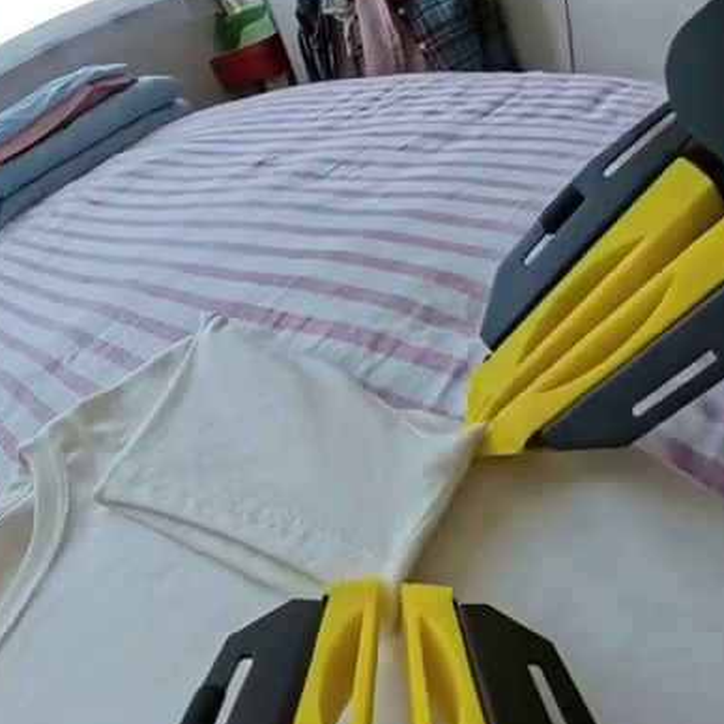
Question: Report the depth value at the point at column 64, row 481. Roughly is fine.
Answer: 16 inches.

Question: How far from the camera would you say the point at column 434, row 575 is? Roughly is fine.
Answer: 10 inches.

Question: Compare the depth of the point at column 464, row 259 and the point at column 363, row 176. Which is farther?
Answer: The point at column 363, row 176.

